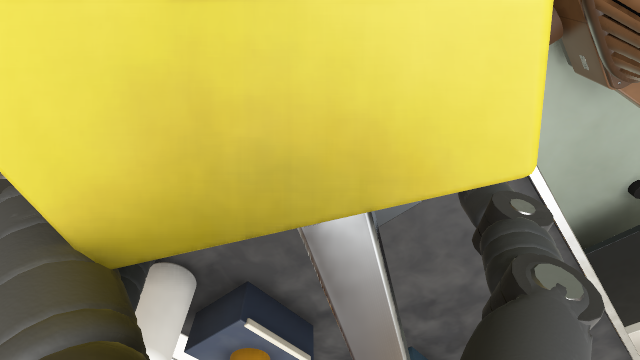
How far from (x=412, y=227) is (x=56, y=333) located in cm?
40.3

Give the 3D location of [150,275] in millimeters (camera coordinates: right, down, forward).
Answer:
(-208, 117, 418)

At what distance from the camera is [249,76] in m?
0.038

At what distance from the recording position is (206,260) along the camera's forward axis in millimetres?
439

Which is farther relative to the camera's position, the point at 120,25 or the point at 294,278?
the point at 294,278

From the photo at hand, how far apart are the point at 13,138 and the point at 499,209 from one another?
120mm

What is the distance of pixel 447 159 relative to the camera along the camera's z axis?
0.146 ft

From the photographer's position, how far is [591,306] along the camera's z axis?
0.080m

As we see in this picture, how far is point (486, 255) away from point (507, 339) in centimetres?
3.8

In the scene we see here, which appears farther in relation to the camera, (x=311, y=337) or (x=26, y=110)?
(x=311, y=337)

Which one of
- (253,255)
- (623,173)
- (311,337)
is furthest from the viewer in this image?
(623,173)

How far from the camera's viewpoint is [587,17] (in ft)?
2.758

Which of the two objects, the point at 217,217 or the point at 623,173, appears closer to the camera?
the point at 217,217

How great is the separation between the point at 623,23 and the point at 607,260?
41.97 inches

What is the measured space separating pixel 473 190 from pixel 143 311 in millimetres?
381

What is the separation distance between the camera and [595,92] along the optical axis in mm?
1213

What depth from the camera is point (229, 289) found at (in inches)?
18.58

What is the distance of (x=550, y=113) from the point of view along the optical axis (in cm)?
125.5

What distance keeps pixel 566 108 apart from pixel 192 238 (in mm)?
1534

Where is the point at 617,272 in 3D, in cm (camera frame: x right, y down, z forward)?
(127.4, 39.6, 145.4)

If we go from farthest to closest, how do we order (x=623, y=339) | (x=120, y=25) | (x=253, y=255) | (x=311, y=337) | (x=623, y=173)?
(x=623, y=173) → (x=623, y=339) → (x=311, y=337) → (x=253, y=255) → (x=120, y=25)

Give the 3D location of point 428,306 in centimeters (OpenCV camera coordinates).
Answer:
(16.1, 18.8, 50.3)

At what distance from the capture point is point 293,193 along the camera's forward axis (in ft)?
0.154
